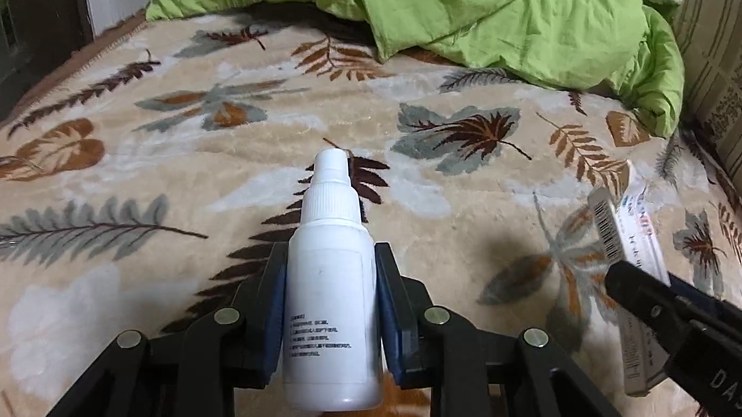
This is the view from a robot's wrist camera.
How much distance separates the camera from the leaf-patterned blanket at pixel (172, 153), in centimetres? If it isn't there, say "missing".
25.4

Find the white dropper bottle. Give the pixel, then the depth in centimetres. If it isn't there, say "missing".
(332, 293), 8.9cm

